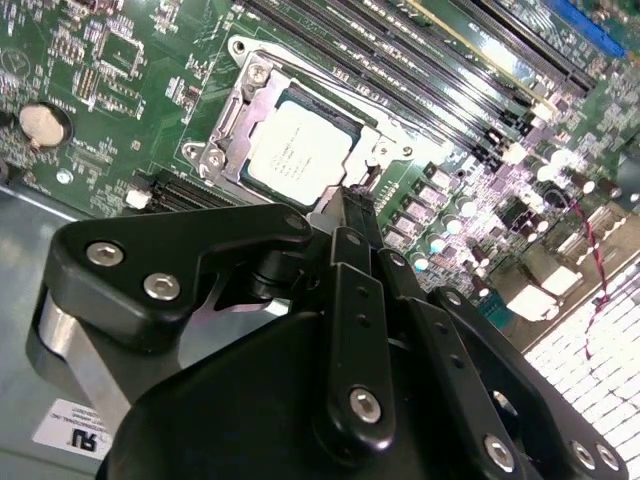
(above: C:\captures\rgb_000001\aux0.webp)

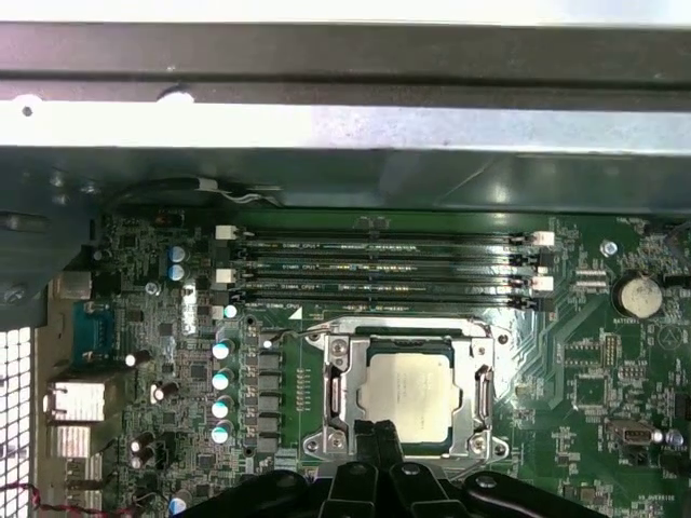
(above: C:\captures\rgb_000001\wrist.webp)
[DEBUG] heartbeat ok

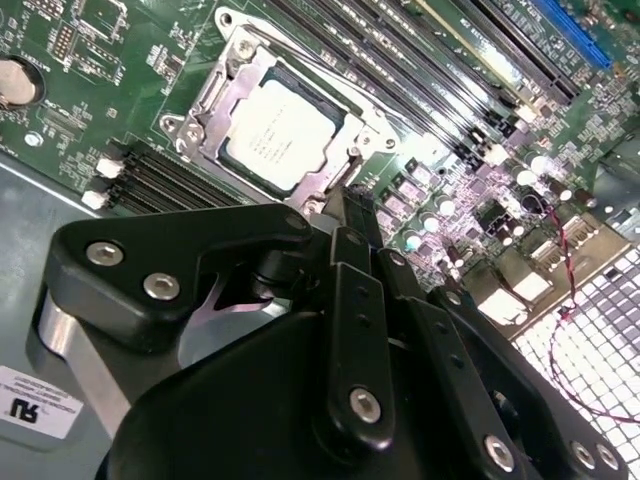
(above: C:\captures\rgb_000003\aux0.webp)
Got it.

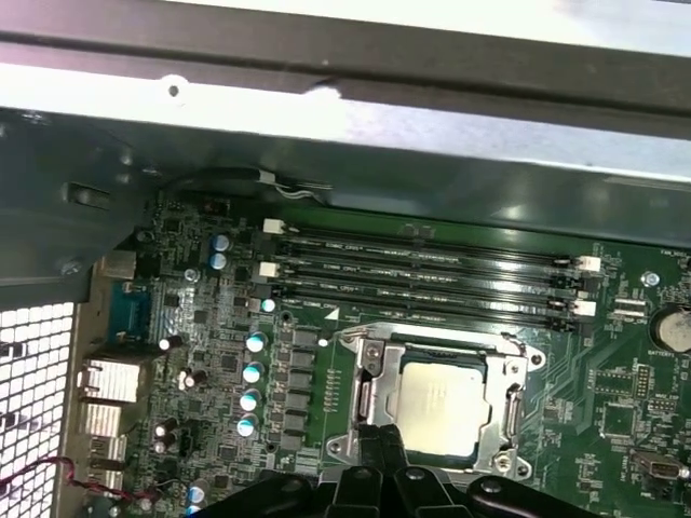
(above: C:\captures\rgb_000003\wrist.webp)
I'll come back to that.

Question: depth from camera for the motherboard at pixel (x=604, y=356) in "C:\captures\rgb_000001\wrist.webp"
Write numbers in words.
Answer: Twenty-one centimetres.

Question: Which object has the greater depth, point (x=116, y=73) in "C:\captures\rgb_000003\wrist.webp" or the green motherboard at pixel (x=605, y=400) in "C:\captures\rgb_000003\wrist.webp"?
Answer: The green motherboard at pixel (x=605, y=400) in "C:\captures\rgb_000003\wrist.webp".

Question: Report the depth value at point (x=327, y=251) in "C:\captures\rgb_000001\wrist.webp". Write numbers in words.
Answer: Twenty-one centimetres.

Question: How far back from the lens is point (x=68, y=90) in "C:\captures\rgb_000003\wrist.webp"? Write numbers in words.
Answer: Seven centimetres.

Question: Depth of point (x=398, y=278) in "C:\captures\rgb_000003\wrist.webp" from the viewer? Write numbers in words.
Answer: Twenty-one centimetres.

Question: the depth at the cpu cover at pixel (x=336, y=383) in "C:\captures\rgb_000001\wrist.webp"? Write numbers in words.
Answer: Twenty-one centimetres.

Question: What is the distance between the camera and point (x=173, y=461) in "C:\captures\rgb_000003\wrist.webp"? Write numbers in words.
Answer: Twenty-one centimetres.

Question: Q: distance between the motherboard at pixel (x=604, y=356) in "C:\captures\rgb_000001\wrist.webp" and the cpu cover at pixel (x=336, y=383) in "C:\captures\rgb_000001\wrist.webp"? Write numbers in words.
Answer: Fourteen centimetres.

